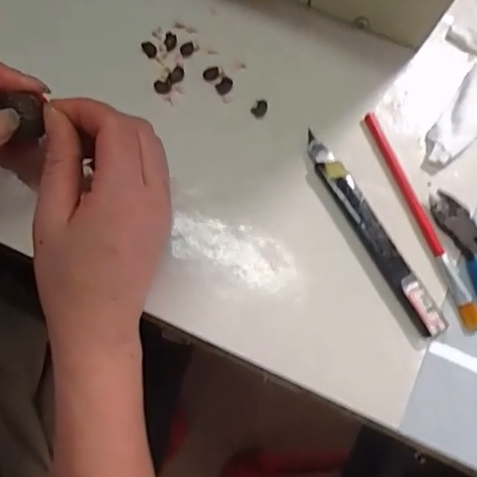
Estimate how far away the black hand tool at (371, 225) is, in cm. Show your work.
Opposite edges: (307, 133), (440, 334)
Real span parallel to the image plane ≈ 14.7 cm
Span in the image = √((440 - 307)² + (334 - 133)²) = 241 px
Focal length ≈ 560 px
Distance = focal length × real span / span in the image = 560 × 14.7 / 241 = 34.2 cm
